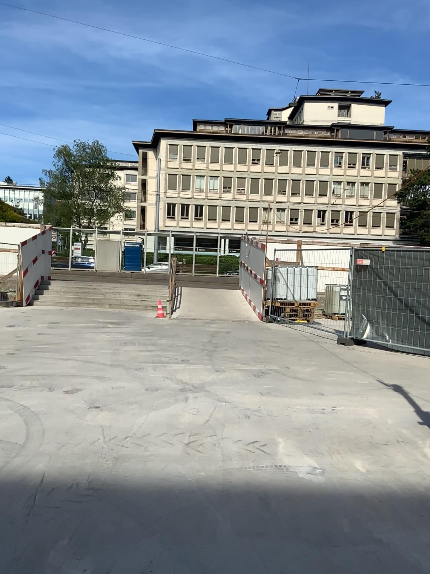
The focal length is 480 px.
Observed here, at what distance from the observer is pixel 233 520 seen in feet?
9.84

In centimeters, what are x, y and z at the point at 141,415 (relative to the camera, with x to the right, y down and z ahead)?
(-73, 135, 480)

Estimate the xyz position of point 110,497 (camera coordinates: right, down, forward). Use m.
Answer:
(-0.69, 1.44, 3.16)

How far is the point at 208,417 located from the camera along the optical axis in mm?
4809

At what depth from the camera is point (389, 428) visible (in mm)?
4746

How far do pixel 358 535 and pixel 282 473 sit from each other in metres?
0.85

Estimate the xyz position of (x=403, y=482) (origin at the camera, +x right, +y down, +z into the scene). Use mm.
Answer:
(1422, 1513, 3592)

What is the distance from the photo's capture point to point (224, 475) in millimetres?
3580

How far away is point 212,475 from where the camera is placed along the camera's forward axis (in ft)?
11.7

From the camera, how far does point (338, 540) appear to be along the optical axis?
2832 millimetres

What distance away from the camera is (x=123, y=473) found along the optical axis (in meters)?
3.52

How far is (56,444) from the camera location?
3979mm

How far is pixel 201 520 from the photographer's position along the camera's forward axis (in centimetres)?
298

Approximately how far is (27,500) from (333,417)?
3121mm
